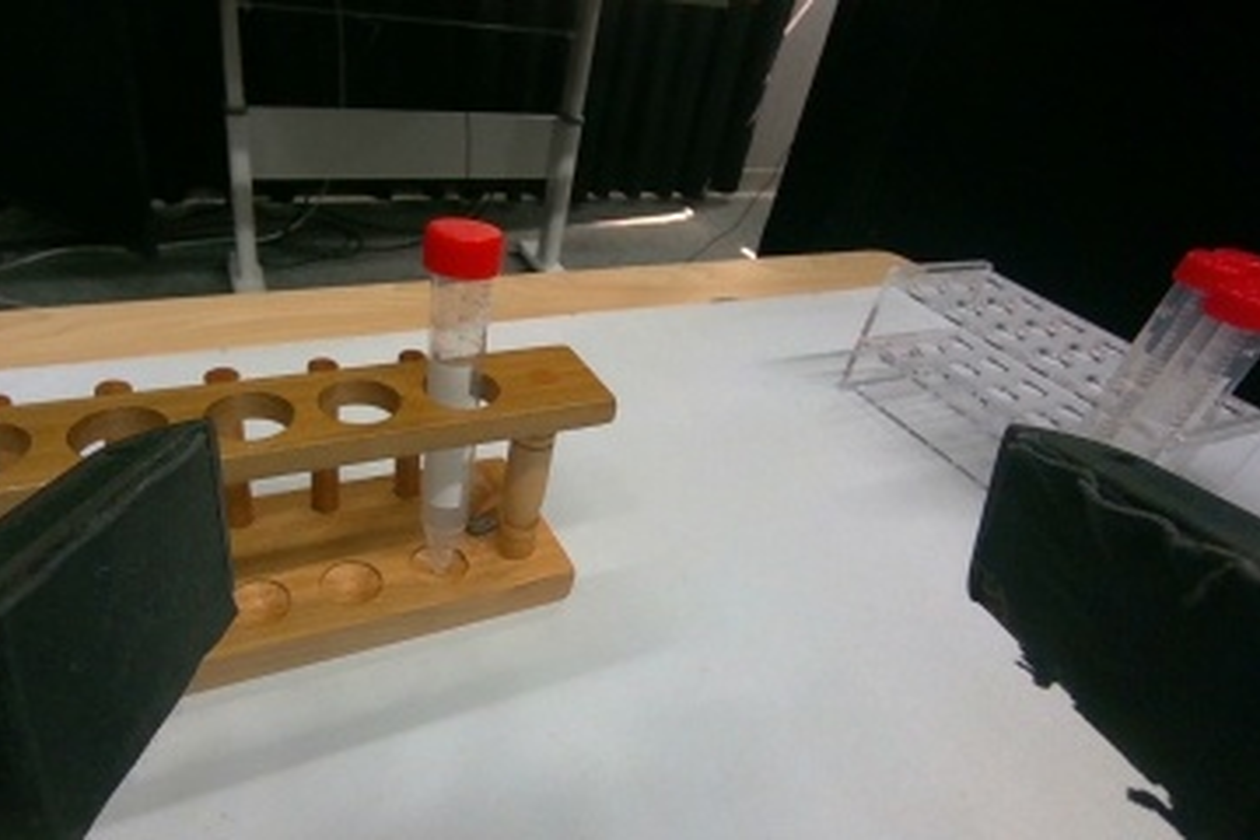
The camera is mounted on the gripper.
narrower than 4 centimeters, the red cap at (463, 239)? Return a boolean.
True
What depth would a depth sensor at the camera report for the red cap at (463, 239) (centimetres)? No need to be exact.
About 19 centimeters from the camera.
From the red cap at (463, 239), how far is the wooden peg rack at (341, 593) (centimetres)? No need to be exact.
Somewhere around 12 centimeters.
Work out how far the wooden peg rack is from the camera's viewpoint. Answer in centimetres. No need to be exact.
It's 25 centimeters away.
